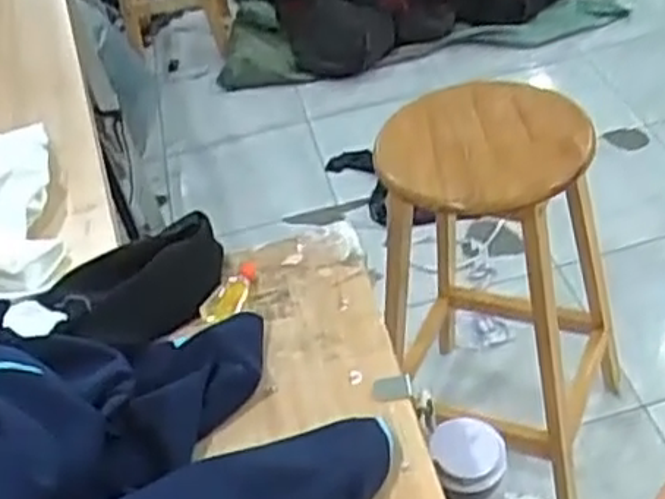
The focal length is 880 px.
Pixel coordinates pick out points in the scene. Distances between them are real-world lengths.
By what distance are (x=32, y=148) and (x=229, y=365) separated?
46.3 cm

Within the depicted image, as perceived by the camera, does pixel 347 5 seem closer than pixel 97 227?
No

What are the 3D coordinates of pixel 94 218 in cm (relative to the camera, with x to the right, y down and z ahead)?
(-25.8, -3.3, 97.6)

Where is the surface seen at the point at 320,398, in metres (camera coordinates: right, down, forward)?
(-0.009, 0.113, 0.665)

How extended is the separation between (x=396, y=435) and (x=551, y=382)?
0.707m

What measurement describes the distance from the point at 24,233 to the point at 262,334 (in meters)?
0.367

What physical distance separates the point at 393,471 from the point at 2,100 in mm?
974

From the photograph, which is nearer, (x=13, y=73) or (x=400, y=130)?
(x=400, y=130)

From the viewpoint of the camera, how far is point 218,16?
8.731 ft

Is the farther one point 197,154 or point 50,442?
point 197,154

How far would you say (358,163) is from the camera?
7.075 ft

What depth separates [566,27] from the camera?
228.0 centimetres

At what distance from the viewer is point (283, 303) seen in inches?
29.23

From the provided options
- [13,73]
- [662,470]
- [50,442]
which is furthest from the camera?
[662,470]

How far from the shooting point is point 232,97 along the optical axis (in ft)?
7.997

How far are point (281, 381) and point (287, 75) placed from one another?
6.326ft

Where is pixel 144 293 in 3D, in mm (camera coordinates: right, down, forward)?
(-159, 37, 757)

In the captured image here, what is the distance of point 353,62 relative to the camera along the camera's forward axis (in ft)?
8.072

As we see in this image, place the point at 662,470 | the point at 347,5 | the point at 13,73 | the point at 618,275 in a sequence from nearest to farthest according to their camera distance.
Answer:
the point at 13,73
the point at 662,470
the point at 618,275
the point at 347,5

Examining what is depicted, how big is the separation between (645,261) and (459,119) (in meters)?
0.757

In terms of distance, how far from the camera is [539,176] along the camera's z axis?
40.79 inches

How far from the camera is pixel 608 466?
4.704 ft

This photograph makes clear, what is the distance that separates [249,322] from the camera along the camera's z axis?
69.6cm
